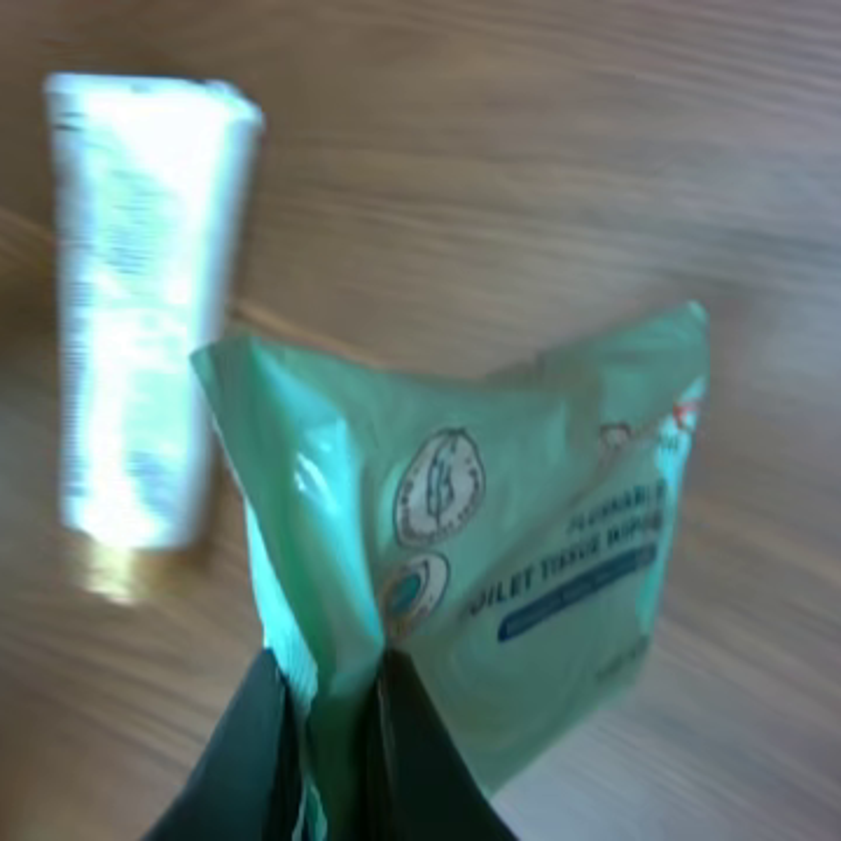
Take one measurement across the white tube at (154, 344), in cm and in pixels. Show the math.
Actual size ≈ 19.5 cm
Opposite edges: (154, 78), (154, 547)
Apparent size = 547 − 78 = 469 px
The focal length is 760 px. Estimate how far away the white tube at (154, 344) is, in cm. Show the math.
Depth = focal length × actual size ÷ apparent size = 760 × 19.5 ÷ 469 = 31.6 cm
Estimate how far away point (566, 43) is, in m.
0.262
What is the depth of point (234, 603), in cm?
34.2
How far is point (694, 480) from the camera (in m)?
0.252
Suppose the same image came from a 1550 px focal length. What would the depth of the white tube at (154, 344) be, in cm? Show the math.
Depth = focal length × actual size ÷ apparent size = 1550 × 19.5 ÷ 469 = 64.4 cm
